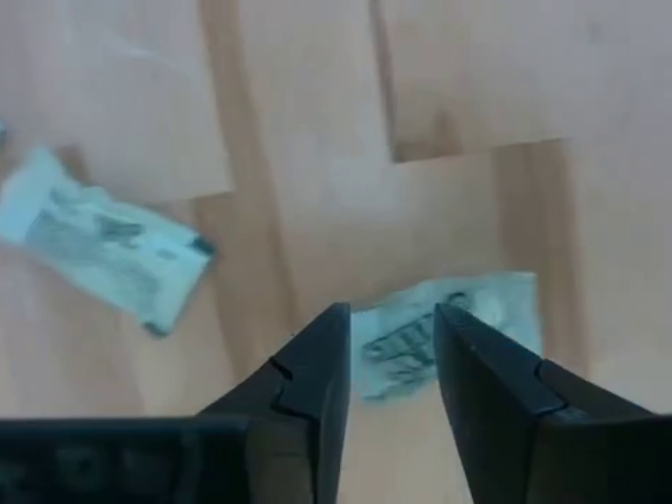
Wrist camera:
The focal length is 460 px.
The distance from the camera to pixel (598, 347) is 0.113 meters.
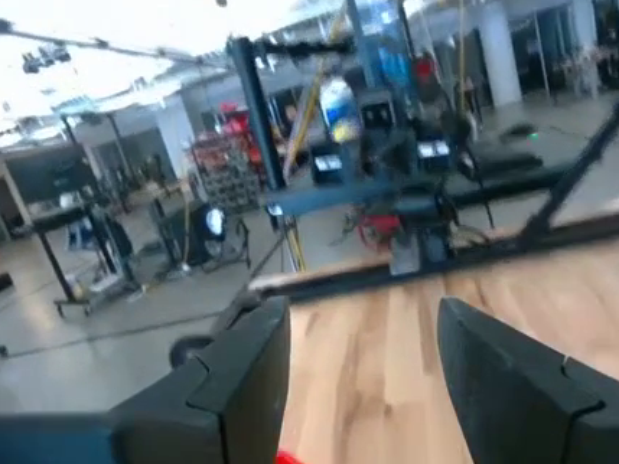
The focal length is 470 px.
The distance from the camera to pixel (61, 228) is 3.858 meters.
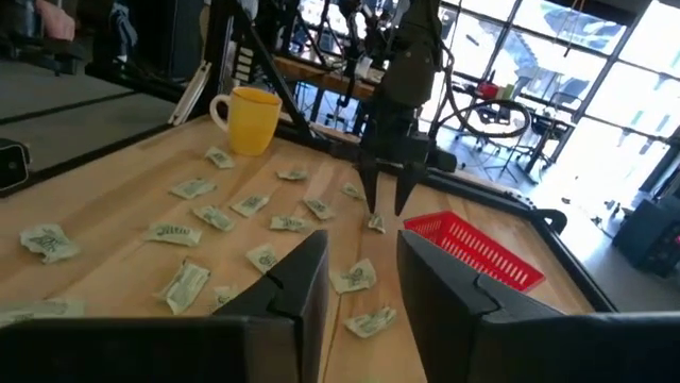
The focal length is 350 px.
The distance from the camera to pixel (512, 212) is 0.726 meters.
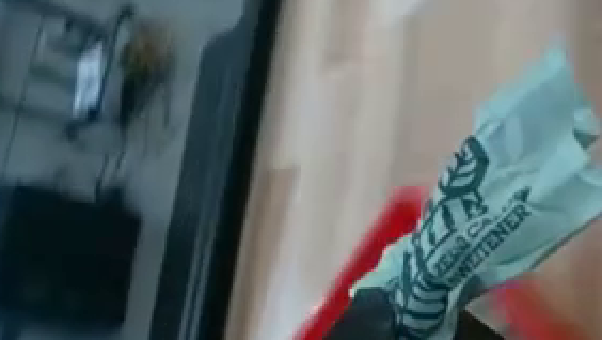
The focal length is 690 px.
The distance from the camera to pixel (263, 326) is 0.379 meters.
